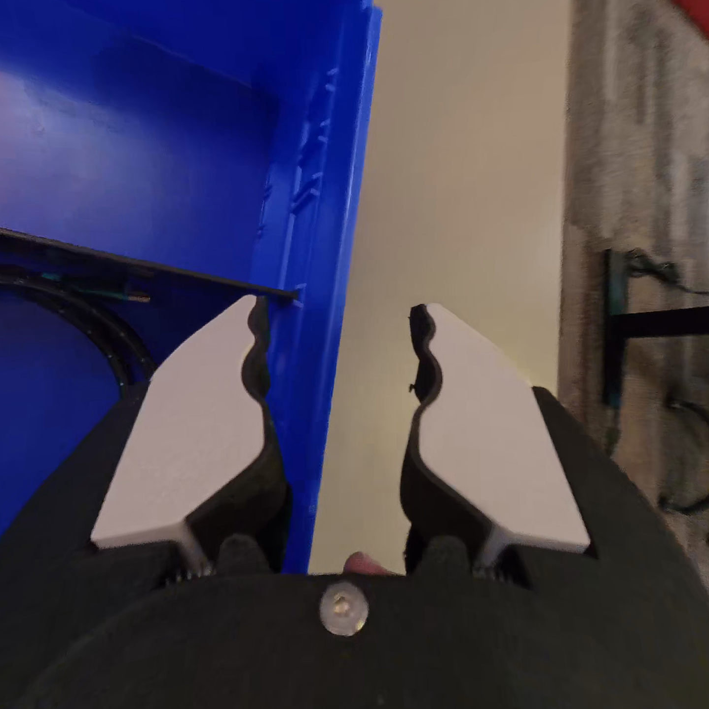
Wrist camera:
Along the camera's viewing axis, the point at 564,578 is 0.059 meters out.
The point at 2,456 sits 0.173 meters from the camera.
The point at 361,328 lies at roughly 0.254 meters from the camera.
The distance from the camera to the point at 96,627 is 0.051 meters.
From the camera, the point at 403,55 is more distant than the point at 265,443 by 0.193 meters.
From the look of it, the point at 623,577 is 0.060 meters from the camera.
